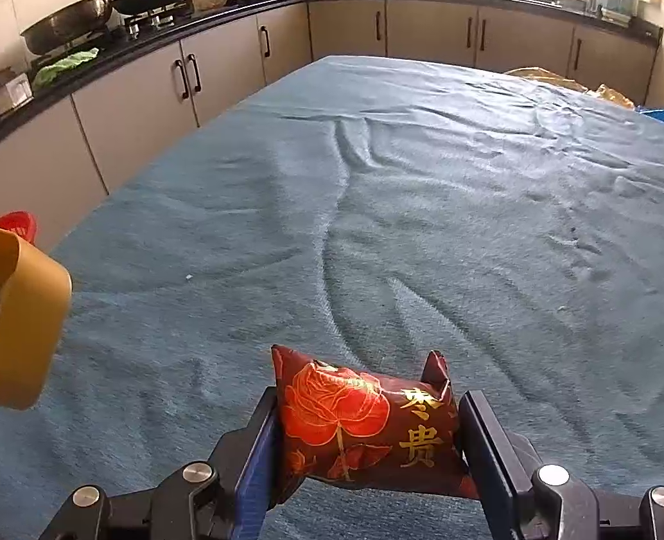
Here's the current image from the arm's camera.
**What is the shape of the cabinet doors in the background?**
The cabinet doors are flat and rectangular.

**Please determine how far apart the table cloth at column 508, row 249 and the dark red packet at column 373, row 432 are.**
roughly 174 mm

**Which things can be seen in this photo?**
The photo shows a gripper, a small wrapped packet, a cloth-covered surface, a yellow-orange object, kitchen cabinets, a countertop and a pan.

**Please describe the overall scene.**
A gripper holds a small packet above a large surface covered with a wrinkled blue-green cloth. Kitchen cabinets with dark handles and a dark countertop run along the background. A yellow-orange object is partly visible at the left edge.

